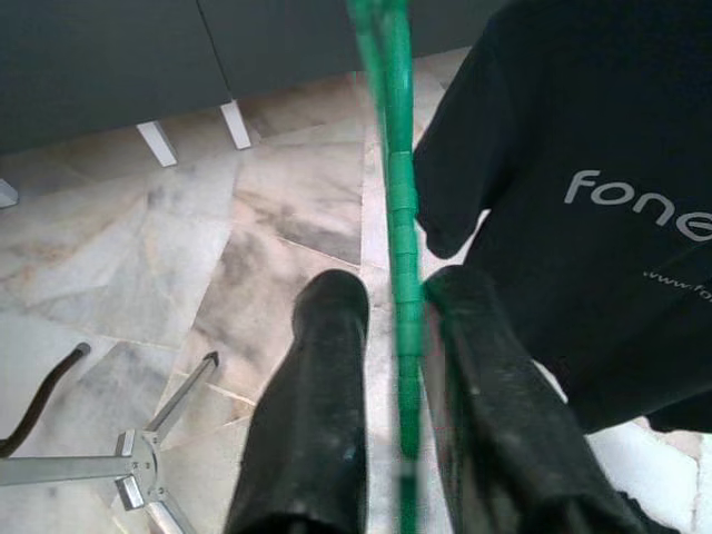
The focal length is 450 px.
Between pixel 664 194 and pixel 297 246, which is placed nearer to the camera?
pixel 664 194

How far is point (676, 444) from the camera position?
706mm

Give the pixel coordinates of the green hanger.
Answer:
(398, 189)

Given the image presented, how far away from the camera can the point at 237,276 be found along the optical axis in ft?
2.973

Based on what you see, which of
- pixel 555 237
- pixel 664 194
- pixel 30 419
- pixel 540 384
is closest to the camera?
pixel 540 384

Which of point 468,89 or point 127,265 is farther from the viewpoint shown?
point 127,265

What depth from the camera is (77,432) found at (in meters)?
0.766

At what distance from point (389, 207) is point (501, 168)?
0.882 ft

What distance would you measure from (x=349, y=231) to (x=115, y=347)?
0.506 metres

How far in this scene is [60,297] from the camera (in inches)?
35.81

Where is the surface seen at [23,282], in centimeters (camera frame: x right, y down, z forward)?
(-70.1, 2.3, 93.5)

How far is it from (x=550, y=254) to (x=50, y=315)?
3.065 feet

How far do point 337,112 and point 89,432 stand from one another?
2.809 feet

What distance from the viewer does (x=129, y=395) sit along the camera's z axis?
79.5 centimetres

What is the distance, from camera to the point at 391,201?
0.299ft

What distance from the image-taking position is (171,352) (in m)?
0.834

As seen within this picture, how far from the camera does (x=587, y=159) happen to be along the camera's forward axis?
0.289 meters

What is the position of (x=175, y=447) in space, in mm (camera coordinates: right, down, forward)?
(-302, 294, 741)
